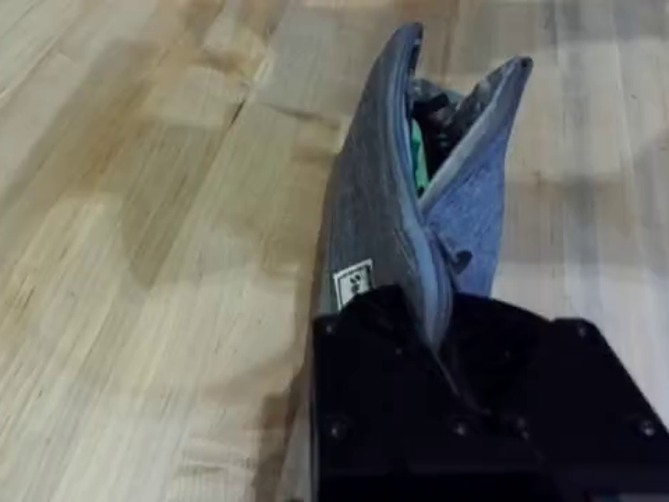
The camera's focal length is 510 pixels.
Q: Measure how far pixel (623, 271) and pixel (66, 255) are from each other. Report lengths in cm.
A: ~33.3 cm
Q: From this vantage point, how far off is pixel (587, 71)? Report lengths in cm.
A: ~44.1 cm
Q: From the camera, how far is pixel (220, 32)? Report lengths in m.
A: ~0.379 m
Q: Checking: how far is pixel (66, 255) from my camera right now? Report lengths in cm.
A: ~26.3 cm
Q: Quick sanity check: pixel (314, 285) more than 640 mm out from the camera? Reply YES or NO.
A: NO
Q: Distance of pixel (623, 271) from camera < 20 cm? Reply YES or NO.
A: NO
